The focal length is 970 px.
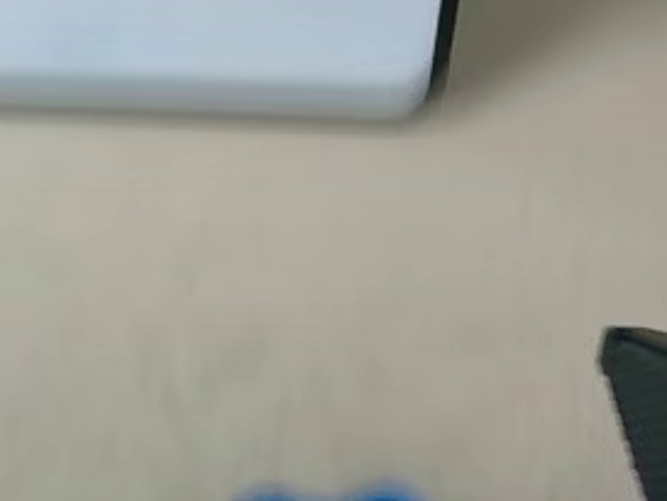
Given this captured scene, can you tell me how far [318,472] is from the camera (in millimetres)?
188

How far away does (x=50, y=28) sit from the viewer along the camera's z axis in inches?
8.90

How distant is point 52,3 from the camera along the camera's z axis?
22.2cm

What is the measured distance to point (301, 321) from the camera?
21.3 centimetres

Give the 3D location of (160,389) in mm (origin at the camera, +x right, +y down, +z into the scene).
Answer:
(-36, 29, 197)

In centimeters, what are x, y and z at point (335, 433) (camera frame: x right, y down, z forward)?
(0.0, 3.6, 19.4)

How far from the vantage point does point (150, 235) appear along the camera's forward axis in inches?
8.82

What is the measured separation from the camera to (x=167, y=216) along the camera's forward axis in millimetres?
228

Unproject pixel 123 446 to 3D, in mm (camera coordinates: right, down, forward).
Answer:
(-41, 39, 187)

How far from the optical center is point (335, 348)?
0.208 m

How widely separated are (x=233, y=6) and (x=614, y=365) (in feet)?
0.477

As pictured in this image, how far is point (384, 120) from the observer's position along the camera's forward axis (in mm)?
252

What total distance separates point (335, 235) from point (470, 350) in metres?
0.042

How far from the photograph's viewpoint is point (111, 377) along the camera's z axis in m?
0.197
